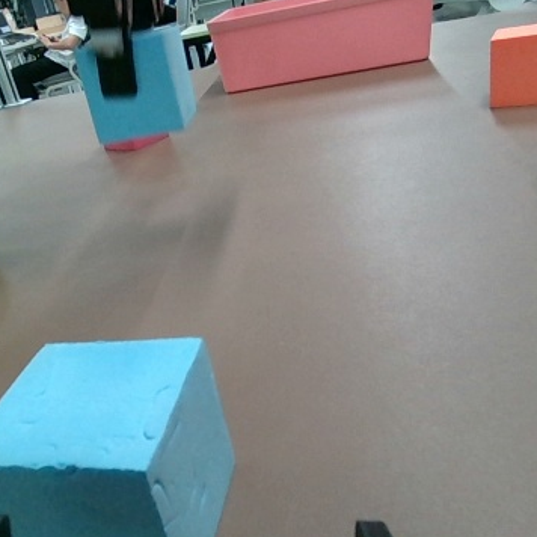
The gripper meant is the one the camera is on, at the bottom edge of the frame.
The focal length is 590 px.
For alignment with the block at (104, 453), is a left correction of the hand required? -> yes
